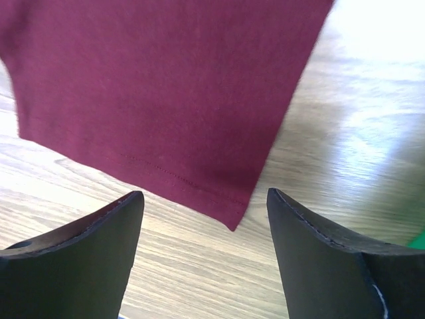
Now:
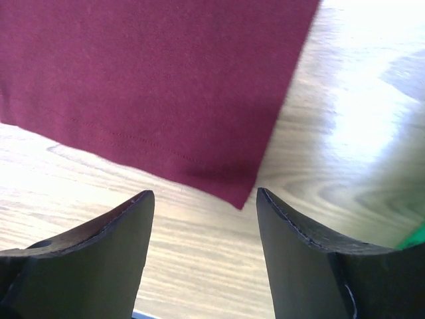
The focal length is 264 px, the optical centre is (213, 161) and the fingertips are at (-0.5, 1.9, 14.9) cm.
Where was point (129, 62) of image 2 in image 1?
[139, 93]
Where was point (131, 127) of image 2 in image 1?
[138, 150]
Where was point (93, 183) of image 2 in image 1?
[94, 196]
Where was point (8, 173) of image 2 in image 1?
[17, 178]
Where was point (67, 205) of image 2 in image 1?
[68, 213]
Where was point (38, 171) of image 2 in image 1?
[45, 180]
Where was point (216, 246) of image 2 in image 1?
[203, 263]
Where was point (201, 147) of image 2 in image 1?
[199, 172]
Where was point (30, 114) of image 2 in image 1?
[46, 132]
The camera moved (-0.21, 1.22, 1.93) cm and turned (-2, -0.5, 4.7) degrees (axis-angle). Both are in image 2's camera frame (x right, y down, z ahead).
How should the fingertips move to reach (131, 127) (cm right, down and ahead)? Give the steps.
In image 1: (138, 150)
Lens distortion: small
Without the rotation = (138, 150) rotated by (2, 0.5, -4.7) degrees = (139, 147)
Shift in y = 147 - 127 = 20 px
Pixels from centre = 147 - 161 = -14 px
Depth = (focal length · move down - pixels from centre · move ahead) / shift = (264 · 1.22 - (-14) · 1.93) / 20 = (322.08 - (-27.02)) / 20 = 349.1 / 20 = 17.5 cm
Right of the camera = (x - centre x) · depth / focal length = (131 - 213) · 17.5 / 264 = -5.4 cm
Down from the camera = (y - centre y) · depth / focal length = (127 - 161) · 17.5 / 264 = -2.3 cm
From the fingertips = (right, down, depth) - fingertips = (-5.4, -2.3, 17.5) - (-0.5, 1.9, 14.9) = (-4.9, -4.2, 2.6) cm
If I closed now, would that point be between the fingertips? no
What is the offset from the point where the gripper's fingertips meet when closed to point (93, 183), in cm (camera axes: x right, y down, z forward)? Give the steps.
In image 1: (94, 196)
Lens distortion: small
Without the rotation = (94, 196) rotated by (2, 0.5, -4.7) degrees = (100, 196)
Shift in y = 196 - 183 = 13 px
Pixels from centre = 196 - 161 = 35 px
Depth = (focal length · move down - pixels from centre · move ahead) / shift = (264 · 1.22 - 35 · 1.93) / 13 = (322.08 - 67.55) / 13 = 254.53 / 13 = 19.6 cm
Right of the camera ≈ -9.0 cm
Down from the camera ≈ 1.7 cm
From the fingertips = (right, down, depth) - fingertips = (-9.0, 1.7, 19.6) - (-0.5, 1.9, 14.9) = (-8.5, -0.2, 4.7) cm
If I closed now, would that point be between the fingertips? no
